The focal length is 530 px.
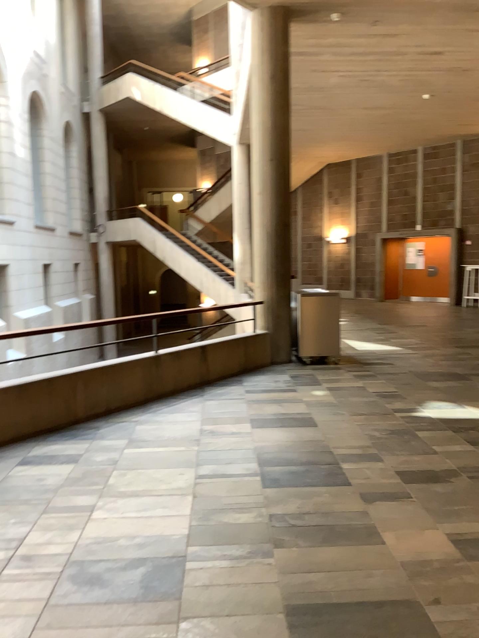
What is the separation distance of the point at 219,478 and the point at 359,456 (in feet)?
3.58

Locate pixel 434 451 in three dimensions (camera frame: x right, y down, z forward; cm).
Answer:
(148, 106, 403)

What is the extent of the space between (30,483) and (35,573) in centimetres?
115

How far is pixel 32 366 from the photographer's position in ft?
15.6

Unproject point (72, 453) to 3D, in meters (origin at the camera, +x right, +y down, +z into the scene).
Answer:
(-1.30, 1.11, 4.15)

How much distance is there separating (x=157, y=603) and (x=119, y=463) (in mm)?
1678

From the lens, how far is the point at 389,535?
2.84 m

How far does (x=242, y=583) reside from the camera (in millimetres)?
2475

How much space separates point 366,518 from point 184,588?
115 centimetres

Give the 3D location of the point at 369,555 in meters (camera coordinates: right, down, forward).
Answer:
(0.66, 1.23, 2.66)

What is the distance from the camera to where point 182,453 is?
4.12 metres

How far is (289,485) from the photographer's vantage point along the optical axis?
3.49m

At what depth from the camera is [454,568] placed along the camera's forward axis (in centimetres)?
254

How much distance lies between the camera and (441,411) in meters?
4.95

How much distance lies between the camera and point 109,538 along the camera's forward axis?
2902mm

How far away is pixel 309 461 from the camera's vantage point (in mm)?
3902
